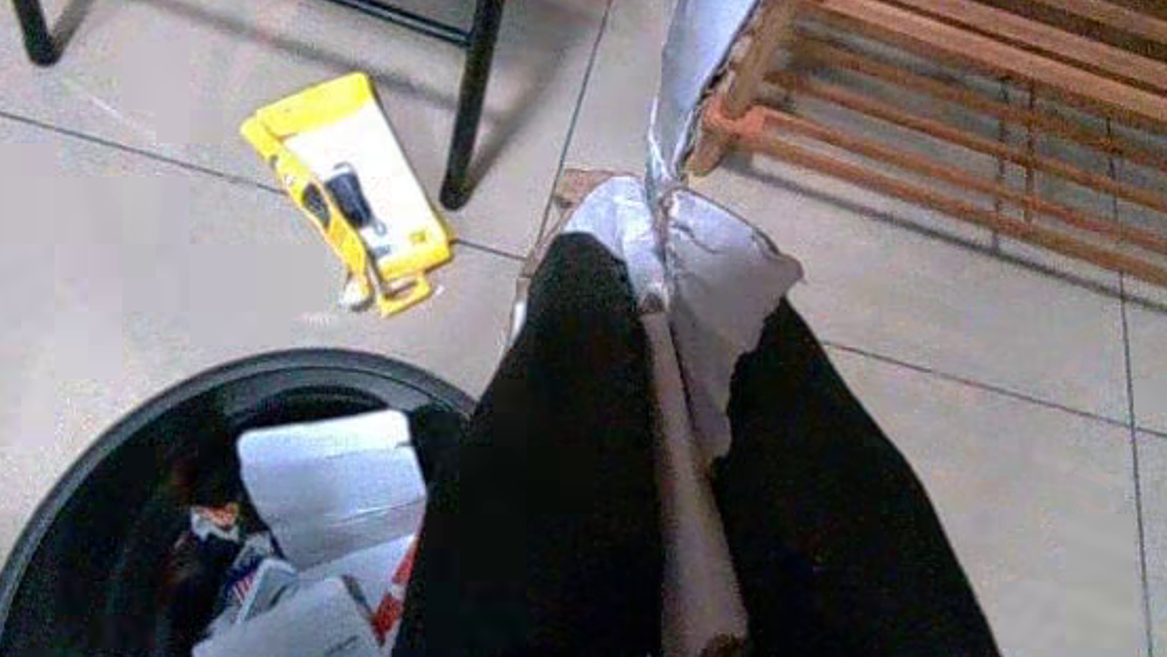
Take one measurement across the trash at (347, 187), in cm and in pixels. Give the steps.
Real size ≈ 20.5 cm
Opposite edges: (298, 94), (410, 306)
Size in pixels = √((410 − 298)² + (306 − 94)²) = 240 px
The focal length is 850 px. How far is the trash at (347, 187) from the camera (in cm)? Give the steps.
Depth = focal length × real size / size in pixels = 850 × 20.5 / 240 = 72.6 cm
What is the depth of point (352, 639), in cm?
48.8
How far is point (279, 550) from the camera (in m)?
0.51
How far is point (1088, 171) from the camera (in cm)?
80.9
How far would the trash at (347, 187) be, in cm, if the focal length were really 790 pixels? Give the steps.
Depth = focal length × real size / size in pixels = 790 × 20.5 / 240 = 67.5 cm
